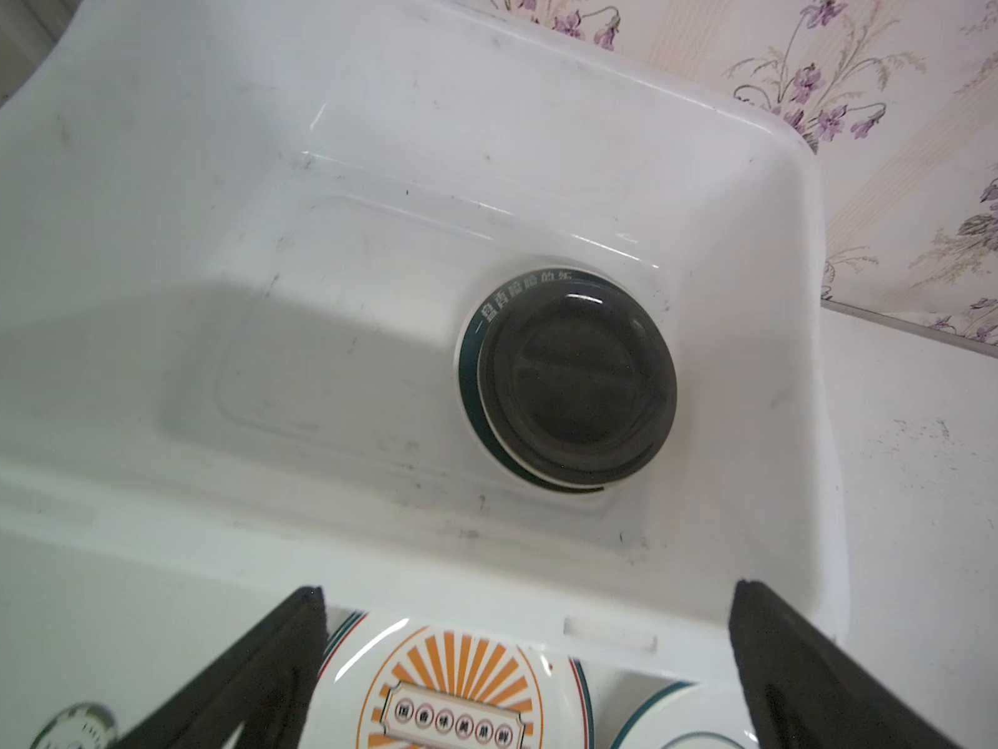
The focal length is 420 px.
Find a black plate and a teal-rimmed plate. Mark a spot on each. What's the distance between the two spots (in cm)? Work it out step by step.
Black plate: at (579, 382), depth ≈ 31.7 cm
Teal-rimmed plate: at (511, 295), depth ≈ 35.0 cm
Gap across the image ≈ 8.6 cm
Depth gap = 35.0 − 31.7 = 3.3 cm
Total distance = √(gap across the image² + depth gap²) = √(8.6² + 3.3²) = 9.2 cm
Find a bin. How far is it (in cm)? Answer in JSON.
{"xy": [751, 226], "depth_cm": 30.4}
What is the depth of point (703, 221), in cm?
34.6
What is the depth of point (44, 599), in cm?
24.7
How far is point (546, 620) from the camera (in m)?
0.161
